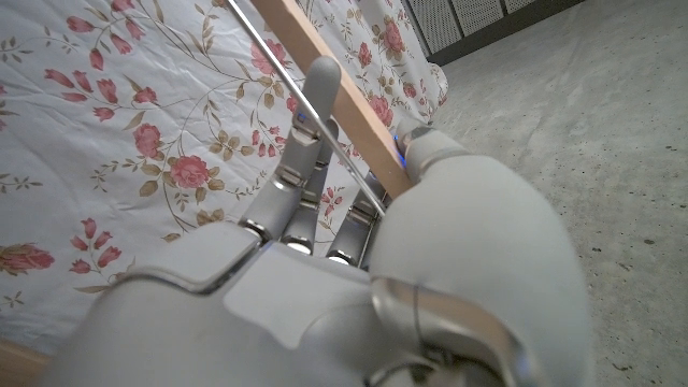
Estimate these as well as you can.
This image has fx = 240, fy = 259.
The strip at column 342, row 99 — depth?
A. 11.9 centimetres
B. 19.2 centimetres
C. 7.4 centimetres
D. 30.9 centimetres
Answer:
A.
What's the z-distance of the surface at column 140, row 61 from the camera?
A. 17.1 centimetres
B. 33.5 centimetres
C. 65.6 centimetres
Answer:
B.
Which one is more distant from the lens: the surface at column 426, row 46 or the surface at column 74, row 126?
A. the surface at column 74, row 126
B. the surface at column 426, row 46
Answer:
B.
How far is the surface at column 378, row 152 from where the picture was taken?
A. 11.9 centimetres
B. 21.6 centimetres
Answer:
A.
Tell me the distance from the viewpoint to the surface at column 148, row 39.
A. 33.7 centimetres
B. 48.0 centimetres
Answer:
A.
